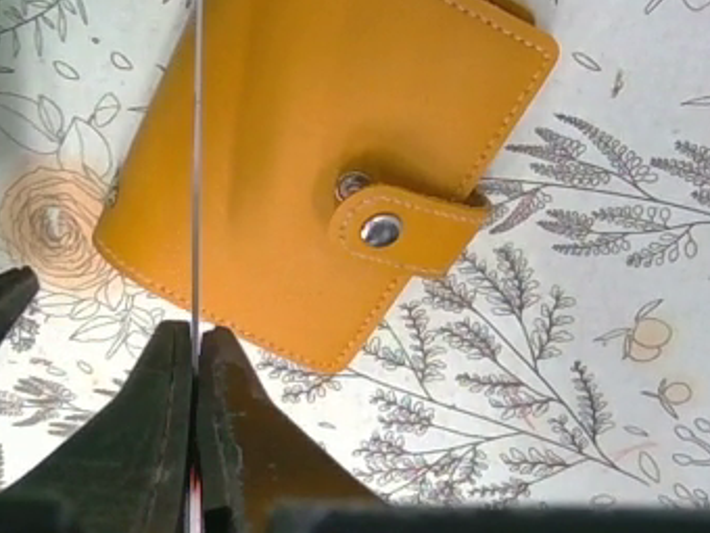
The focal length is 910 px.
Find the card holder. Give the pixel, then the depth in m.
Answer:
(333, 122), 0.212 m

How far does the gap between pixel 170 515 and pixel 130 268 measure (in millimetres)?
166

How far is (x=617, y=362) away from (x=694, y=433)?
0.031 metres

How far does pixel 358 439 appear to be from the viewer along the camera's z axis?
0.276 meters

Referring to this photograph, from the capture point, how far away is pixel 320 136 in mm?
214

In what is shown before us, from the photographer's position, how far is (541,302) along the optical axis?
0.822ft

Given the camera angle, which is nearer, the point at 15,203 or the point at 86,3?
the point at 86,3

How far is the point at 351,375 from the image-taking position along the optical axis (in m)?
0.266

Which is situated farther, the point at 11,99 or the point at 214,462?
the point at 11,99

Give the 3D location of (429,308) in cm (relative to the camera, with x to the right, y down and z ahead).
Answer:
(1.9, 1.1, 25.4)

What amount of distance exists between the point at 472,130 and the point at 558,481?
0.385ft

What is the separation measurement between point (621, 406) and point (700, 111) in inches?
3.33

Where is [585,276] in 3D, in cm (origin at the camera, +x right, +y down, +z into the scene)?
(5.8, 0.3, 24.6)

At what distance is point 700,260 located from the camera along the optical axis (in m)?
0.242

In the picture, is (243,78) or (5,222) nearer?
(243,78)

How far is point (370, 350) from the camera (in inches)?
10.29

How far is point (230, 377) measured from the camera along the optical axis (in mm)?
117

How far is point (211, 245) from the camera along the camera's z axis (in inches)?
8.96
